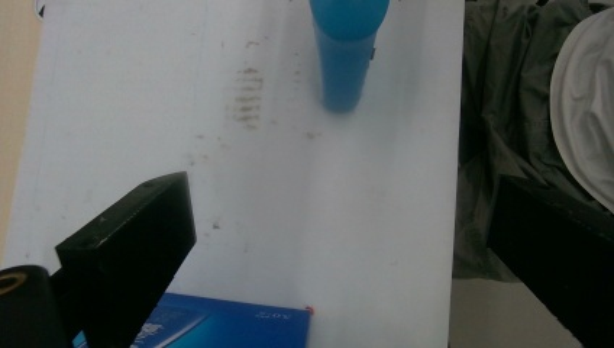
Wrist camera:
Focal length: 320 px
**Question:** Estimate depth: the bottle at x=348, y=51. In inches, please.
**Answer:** 8.5

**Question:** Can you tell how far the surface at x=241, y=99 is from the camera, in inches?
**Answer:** 14.2

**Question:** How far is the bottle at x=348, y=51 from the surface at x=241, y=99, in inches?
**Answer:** 7.1

